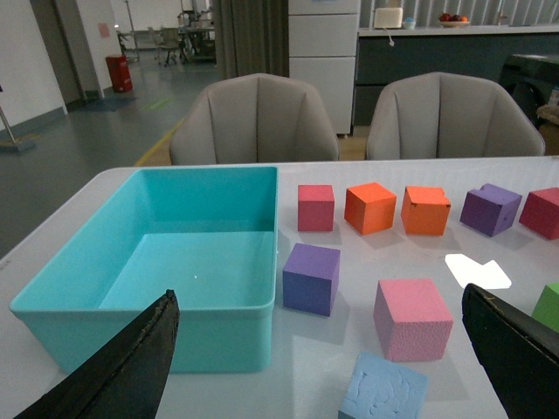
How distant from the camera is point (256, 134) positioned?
3.392 ft

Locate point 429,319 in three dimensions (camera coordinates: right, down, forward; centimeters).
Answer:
(14.3, 10.1, 33.2)

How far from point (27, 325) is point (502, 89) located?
1.223m

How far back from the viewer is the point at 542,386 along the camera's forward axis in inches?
2.90

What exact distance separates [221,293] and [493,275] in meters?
0.376

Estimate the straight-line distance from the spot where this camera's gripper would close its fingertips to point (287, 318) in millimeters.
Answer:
337

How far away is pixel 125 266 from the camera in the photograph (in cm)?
51.2

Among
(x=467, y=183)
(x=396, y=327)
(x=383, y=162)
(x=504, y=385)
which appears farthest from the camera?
(x=383, y=162)

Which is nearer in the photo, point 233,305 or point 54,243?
point 233,305

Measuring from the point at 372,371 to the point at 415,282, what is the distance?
12.6cm

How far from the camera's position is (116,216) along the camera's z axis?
0.493 meters

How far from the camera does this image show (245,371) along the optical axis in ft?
1.153

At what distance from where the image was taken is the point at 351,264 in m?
0.510

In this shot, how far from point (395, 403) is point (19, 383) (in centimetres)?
36.5

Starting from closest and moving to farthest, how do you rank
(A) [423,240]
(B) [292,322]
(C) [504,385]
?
(C) [504,385], (B) [292,322], (A) [423,240]

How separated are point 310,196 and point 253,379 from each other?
298 millimetres

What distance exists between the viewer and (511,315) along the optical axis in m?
0.083

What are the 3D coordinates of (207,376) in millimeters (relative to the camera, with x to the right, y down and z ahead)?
(-74, 166, 355)

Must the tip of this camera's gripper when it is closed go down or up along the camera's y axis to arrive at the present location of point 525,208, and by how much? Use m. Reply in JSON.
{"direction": "up", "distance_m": 0.032}

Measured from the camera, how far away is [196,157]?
0.966m

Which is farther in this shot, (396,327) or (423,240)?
(423,240)

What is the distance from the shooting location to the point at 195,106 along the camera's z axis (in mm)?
984

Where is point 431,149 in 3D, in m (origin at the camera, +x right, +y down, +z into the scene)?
(0.461, -0.197, 1.055)

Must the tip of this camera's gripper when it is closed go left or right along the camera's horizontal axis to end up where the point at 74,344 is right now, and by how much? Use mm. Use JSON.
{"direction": "left", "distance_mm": 201}

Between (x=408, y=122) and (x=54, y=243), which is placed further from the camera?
(x=408, y=122)

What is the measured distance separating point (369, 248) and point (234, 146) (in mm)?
610

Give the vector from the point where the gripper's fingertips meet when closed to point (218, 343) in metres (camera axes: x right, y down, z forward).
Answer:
(-0.065, 0.098, 0.219)
